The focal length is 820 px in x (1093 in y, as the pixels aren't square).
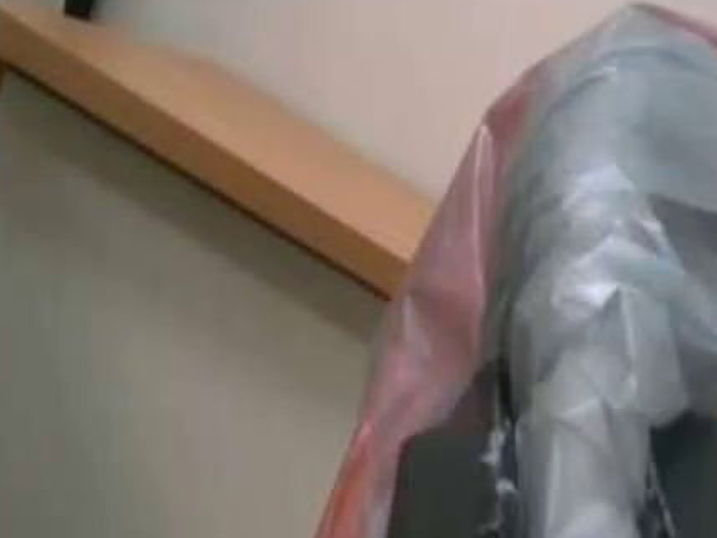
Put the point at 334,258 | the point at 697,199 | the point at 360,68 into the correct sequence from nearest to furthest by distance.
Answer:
1. the point at 697,199
2. the point at 334,258
3. the point at 360,68

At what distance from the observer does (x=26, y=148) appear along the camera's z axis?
1.160ft

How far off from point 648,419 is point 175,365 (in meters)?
0.274

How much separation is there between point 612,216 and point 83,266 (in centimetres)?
27.6

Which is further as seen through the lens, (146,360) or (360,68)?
(360,68)

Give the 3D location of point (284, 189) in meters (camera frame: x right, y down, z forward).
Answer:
(-0.027, -0.023, 0.335)

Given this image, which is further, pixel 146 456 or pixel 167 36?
pixel 167 36

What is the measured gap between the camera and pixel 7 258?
35.9cm

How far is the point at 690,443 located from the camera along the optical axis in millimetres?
112

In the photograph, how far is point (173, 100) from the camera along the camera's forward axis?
0.380 m

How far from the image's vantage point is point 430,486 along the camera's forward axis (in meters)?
0.115

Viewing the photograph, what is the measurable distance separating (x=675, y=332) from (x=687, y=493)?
26 millimetres

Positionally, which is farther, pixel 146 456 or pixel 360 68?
pixel 360 68

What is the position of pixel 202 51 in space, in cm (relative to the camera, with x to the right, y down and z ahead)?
(-11.7, -12.6, 67.7)

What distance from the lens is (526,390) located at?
12.0 cm

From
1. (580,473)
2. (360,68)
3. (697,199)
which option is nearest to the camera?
(580,473)

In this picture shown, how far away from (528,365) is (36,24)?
0.941 ft

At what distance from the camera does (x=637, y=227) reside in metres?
0.126

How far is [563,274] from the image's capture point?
123 mm

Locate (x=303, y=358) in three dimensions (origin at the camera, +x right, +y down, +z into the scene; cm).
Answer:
(-2.2, 3.0, 35.5)

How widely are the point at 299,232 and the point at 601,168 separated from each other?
0.213m

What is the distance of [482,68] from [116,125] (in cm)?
37.7

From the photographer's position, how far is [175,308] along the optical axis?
0.357 metres
